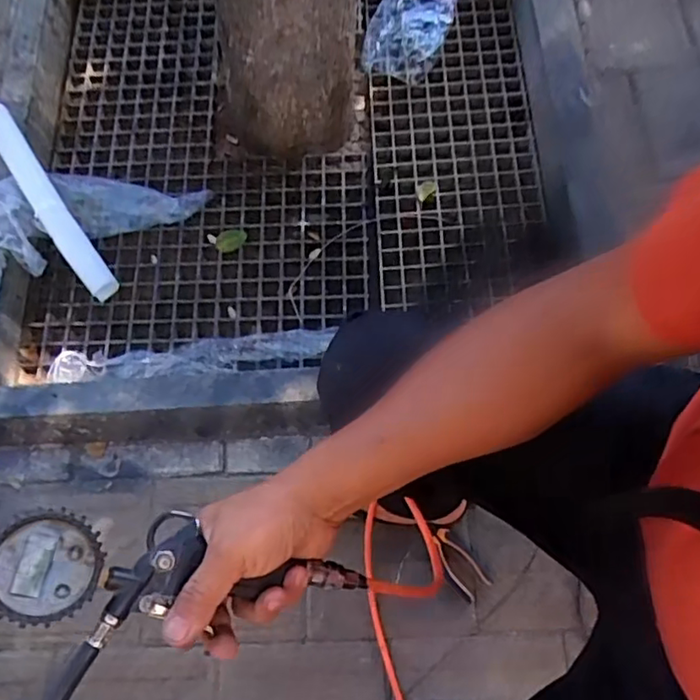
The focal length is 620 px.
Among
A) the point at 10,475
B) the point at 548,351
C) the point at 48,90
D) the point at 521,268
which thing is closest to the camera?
the point at 548,351

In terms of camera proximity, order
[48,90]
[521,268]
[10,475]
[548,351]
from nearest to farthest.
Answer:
[548,351] < [10,475] < [521,268] < [48,90]

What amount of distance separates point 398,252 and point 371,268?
0.197 ft

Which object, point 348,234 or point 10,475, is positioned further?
point 348,234

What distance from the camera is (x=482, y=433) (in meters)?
0.434

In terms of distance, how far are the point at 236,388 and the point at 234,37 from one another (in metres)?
0.526

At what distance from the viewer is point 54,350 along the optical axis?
3.617 ft

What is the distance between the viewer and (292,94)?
107.5 centimetres

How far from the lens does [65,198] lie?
1.128 metres

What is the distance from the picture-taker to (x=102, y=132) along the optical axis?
122.5 centimetres

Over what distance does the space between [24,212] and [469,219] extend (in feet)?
2.595

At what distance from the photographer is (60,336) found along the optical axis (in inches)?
43.78

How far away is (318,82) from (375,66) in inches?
8.61

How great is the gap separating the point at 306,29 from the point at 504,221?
470mm

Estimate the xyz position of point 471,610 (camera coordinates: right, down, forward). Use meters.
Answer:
(0.177, 0.378, 0.875)

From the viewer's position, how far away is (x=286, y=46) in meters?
0.964

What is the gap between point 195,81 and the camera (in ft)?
4.125

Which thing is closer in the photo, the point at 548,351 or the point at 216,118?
the point at 548,351

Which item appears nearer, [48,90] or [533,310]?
[533,310]

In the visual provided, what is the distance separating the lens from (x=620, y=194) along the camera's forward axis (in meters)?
1.103

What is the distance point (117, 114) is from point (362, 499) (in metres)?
1.092

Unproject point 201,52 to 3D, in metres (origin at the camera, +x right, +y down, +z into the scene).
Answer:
(-0.296, -0.590, 1.268)

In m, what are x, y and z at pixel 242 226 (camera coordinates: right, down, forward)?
(-0.201, -0.230, 1.173)
